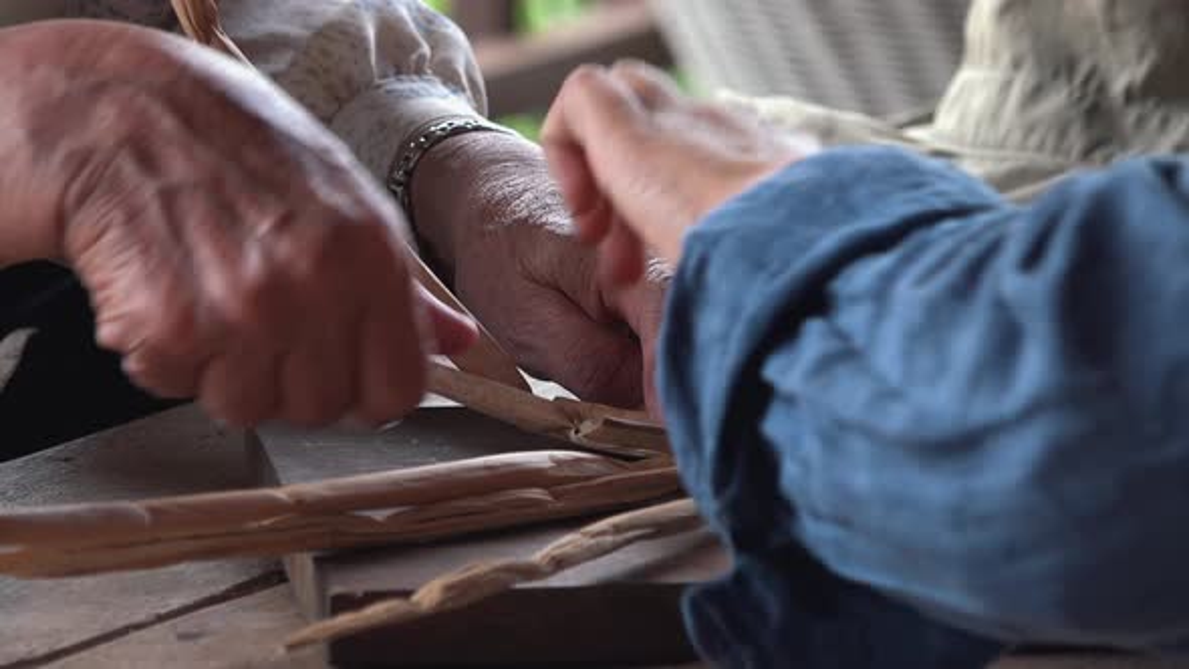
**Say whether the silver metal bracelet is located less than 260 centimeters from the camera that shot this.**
yes

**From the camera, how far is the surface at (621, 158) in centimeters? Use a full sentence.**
Relative to the camera, the surface at (621, 158) sits at a depth of 81.4 centimeters.

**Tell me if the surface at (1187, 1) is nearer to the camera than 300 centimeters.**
yes

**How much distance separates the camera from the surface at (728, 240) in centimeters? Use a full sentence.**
In camera coordinates, the surface at (728, 240) has a depth of 76.5 centimeters.

